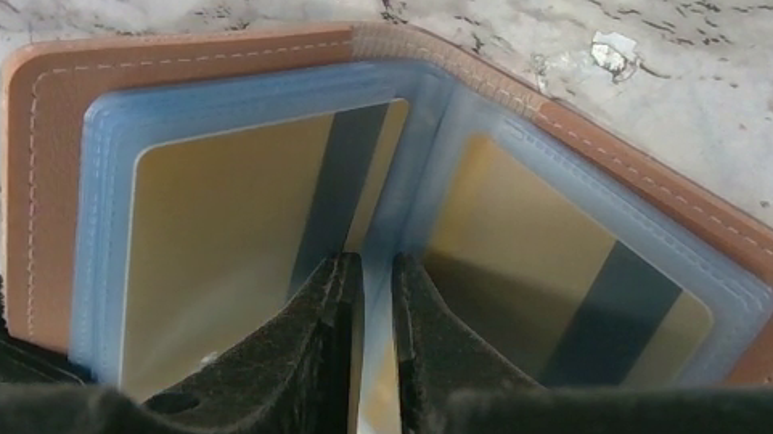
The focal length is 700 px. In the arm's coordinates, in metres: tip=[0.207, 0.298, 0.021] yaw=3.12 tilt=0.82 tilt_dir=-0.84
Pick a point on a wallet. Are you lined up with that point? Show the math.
Wallet: at (238, 153)
Going straight down, the gripper lands at: (405, 253)
Error right in the picture ≈ -0.004 m
Error up in the picture ≈ 0.032 m
Picture right, in the arm's axes = (cos(yaw), sin(yaw)) = (cos(3.12), sin(3.12)) = (-1.000, 0.022)
Picture up, in the arm's axes = (-sin(yaw), cos(yaw)) = (-0.022, -1.000)
Move = error right · picture right + error up · picture up = -0.004 · (-1.000, 0.022) + 0.032 · (-0.022, -1.000) = (0.003, -0.032) m
New position = tip + move = (0.207, 0.298) + (0.003, -0.032) = (0.210, 0.266) m
Length of the move = √(0.003² + (-0.032)²) = 0.032 m
Lined up (within 0.02 m)? 0.032 ≥ 0.02, so no
